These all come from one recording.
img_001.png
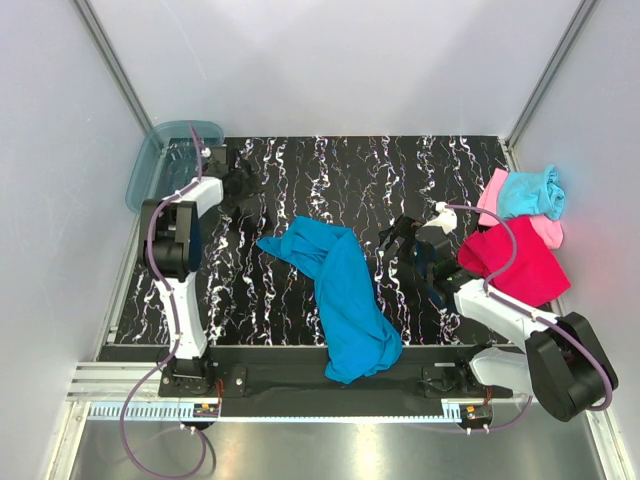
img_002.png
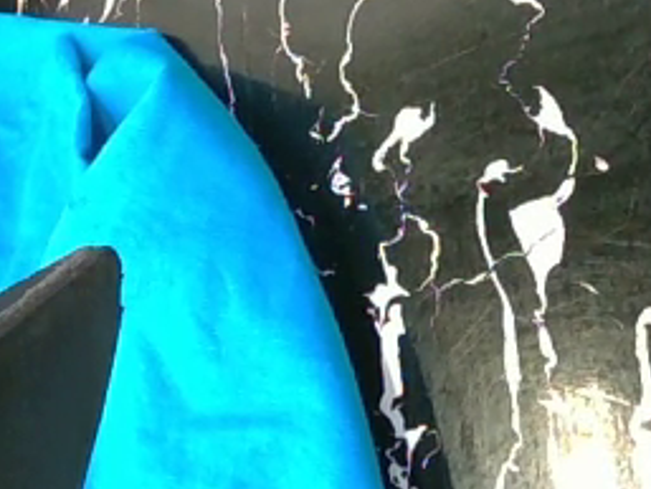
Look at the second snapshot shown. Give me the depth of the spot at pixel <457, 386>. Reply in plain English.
The distance from the camera to the spot at pixel <457, 386> is 25.5 cm.
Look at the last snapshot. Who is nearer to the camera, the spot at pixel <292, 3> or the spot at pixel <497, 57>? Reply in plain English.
Of the spot at pixel <292, 3> and the spot at pixel <497, 57>, nearest the camera position is the spot at pixel <497, 57>.
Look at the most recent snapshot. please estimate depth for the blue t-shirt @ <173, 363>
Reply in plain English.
The distance between the camera and the blue t-shirt @ <173, 363> comes out to 26.0 cm.
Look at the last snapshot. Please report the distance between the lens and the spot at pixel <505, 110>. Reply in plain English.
Seen from the camera, the spot at pixel <505, 110> lies at a depth of 25.0 cm.
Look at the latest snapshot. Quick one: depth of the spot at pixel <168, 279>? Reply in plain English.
Measured from the camera, the spot at pixel <168, 279> is 25.7 cm away.
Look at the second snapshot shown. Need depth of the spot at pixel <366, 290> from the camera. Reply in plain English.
The z-distance from the camera to the spot at pixel <366, 290> is 27.2 cm.
